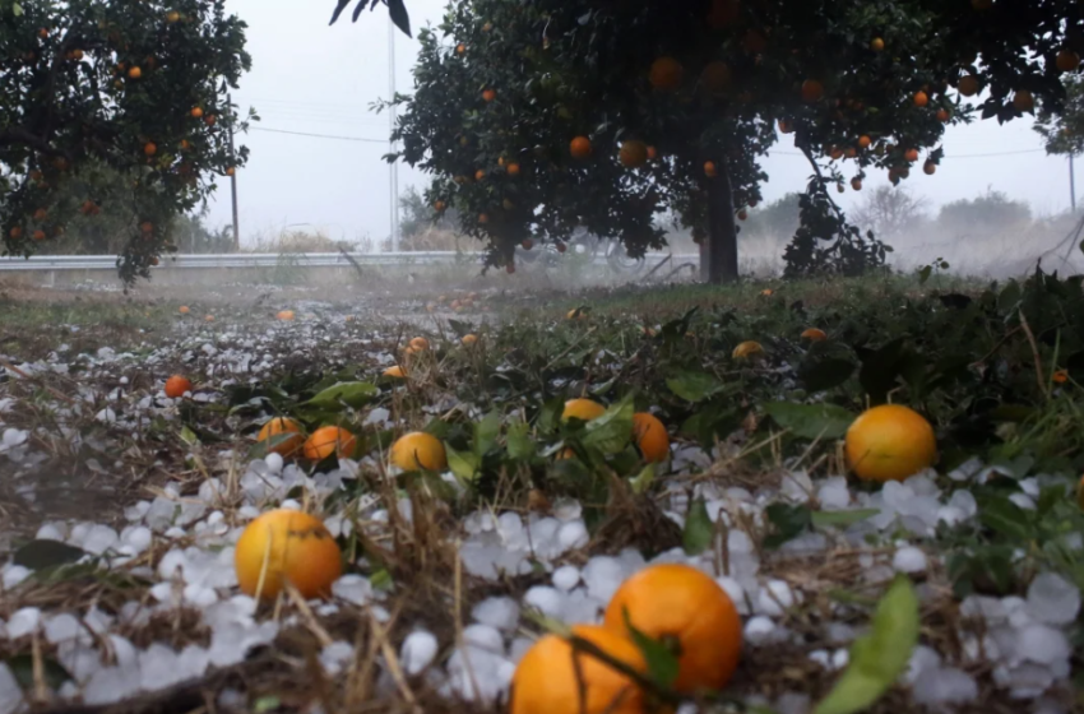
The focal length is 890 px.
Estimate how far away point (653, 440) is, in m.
1.288
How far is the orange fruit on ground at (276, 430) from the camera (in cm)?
150.3
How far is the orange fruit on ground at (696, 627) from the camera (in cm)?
68.7
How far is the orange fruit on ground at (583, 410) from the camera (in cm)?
141.9
